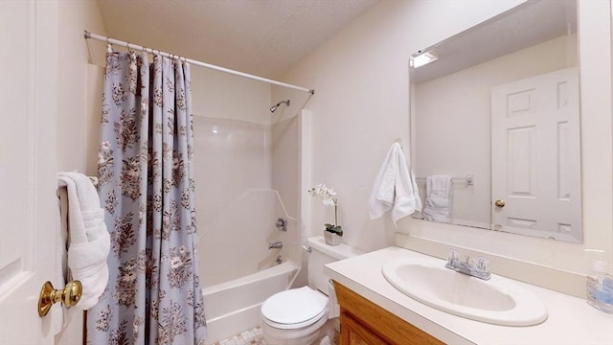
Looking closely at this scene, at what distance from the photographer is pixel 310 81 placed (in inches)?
83.6

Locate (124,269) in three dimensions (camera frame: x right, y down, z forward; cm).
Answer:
(-98, 53, 128)

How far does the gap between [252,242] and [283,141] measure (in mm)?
1115

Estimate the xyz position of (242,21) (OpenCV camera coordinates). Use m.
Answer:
(-0.45, -1.07, 1.68)

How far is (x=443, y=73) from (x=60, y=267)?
1.73m

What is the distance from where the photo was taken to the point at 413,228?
1.31 metres

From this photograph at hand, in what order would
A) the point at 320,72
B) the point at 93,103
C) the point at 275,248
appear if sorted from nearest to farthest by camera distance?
the point at 93,103
the point at 320,72
the point at 275,248

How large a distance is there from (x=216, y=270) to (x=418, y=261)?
6.20ft

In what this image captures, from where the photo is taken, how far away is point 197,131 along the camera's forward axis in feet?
7.60

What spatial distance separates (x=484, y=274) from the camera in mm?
939

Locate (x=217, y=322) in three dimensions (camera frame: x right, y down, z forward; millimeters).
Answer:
(-641, 1084, 1713)

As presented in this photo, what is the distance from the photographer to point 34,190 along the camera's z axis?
0.45 m

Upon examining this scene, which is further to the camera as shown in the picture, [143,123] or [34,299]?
[143,123]

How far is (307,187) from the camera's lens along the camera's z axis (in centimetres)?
210

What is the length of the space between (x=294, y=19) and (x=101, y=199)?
160cm

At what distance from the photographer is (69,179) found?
74 cm

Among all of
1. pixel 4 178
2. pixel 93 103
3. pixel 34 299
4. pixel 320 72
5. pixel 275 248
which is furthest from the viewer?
pixel 275 248

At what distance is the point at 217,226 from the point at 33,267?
6.47ft

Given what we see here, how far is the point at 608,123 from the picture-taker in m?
0.78

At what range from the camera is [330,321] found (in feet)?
4.89

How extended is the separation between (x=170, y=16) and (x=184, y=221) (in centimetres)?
140

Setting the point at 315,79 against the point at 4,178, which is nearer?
the point at 4,178

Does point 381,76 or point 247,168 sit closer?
point 381,76
